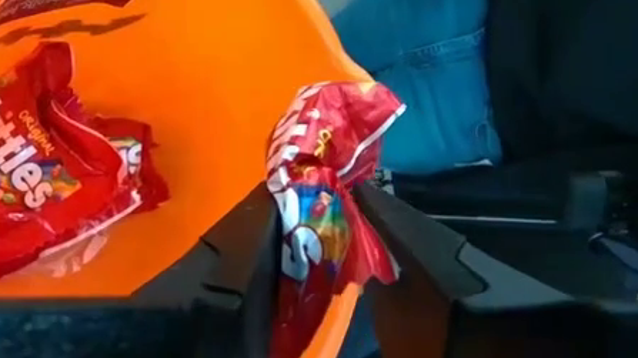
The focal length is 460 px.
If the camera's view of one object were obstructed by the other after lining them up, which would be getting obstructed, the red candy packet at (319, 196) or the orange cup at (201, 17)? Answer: The orange cup
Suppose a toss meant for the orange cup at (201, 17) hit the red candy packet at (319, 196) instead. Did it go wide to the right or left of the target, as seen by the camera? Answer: Right
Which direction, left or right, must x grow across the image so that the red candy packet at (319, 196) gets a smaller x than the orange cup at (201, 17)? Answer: Left
